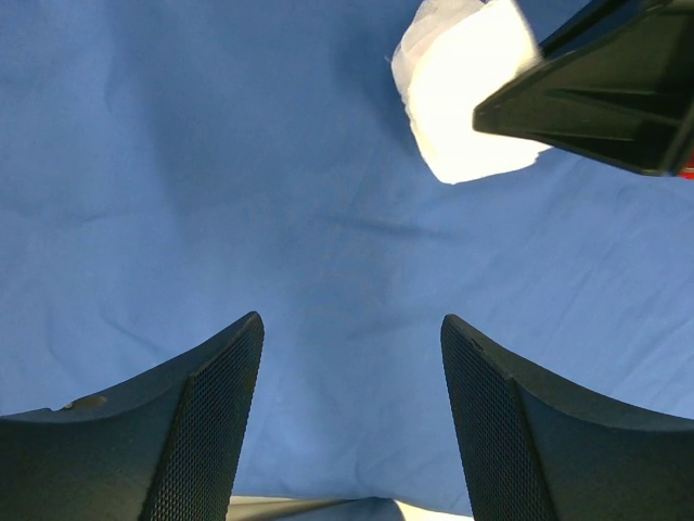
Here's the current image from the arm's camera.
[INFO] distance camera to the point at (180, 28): 188 mm
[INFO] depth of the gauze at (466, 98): 189 mm
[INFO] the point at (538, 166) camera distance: 257 mm
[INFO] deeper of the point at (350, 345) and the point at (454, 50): the point at (350, 345)
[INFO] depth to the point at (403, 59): 191 mm
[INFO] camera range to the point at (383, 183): 237 mm
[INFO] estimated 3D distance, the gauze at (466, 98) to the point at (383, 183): 66 mm
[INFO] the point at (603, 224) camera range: 284 mm
